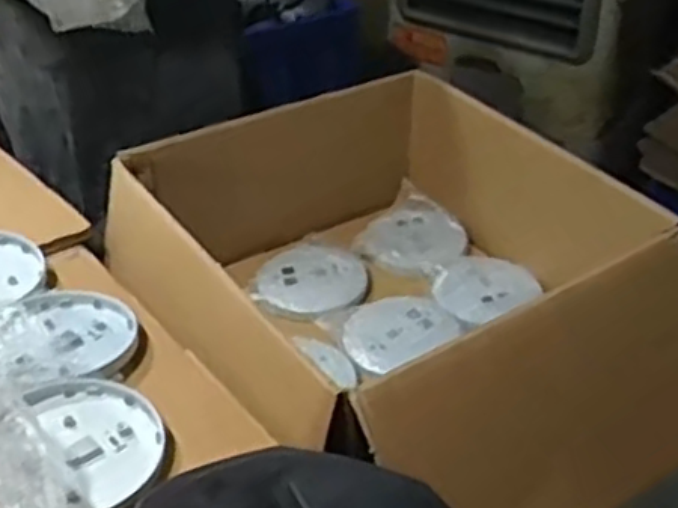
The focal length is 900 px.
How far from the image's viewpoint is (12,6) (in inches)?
42.67

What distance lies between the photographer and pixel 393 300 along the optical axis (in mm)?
1068

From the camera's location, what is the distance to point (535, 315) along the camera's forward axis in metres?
0.756

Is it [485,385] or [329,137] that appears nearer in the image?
[485,385]

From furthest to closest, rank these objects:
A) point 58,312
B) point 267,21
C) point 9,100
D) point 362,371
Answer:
point 267,21 > point 9,100 > point 362,371 > point 58,312

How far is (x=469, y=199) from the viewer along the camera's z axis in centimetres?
121.5

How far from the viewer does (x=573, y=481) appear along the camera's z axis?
0.750m

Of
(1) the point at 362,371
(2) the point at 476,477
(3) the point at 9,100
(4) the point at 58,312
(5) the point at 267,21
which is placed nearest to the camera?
(2) the point at 476,477

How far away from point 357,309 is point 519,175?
25.9 centimetres

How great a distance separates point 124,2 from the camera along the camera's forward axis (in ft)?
3.377

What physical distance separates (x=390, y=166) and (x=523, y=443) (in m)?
0.606

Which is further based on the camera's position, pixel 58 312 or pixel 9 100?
pixel 9 100

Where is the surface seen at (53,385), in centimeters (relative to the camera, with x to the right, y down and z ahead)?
(-23.5, 10.8, 77.8)

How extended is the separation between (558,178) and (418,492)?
51.4 cm

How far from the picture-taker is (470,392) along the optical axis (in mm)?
733

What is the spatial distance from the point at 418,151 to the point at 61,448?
0.667m

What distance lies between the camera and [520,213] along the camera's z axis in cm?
113.1

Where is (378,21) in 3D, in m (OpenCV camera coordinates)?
(0.121, -0.702, 2.698)

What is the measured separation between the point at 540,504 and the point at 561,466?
37mm

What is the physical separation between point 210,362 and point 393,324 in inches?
11.24

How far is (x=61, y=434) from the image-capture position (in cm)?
75.6

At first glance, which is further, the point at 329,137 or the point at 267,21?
the point at 267,21

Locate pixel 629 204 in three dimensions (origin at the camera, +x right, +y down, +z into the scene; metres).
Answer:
(0.312, -0.053, 0.940)
